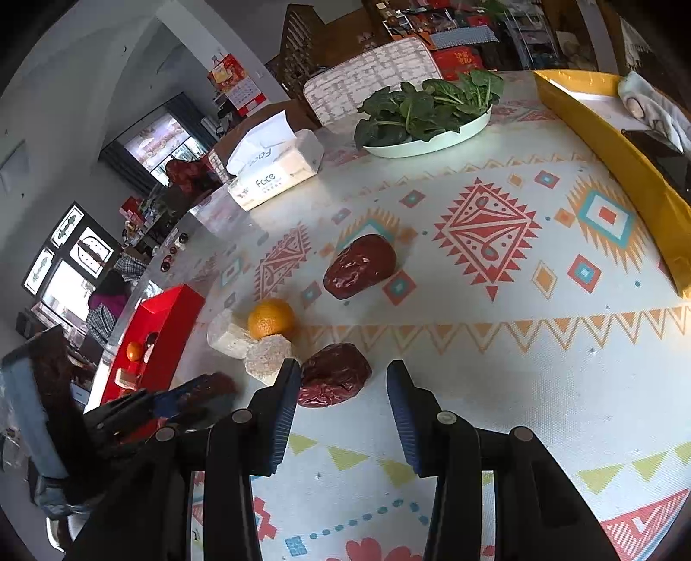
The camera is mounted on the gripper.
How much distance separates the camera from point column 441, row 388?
Looks like 112mm.
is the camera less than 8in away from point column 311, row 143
no
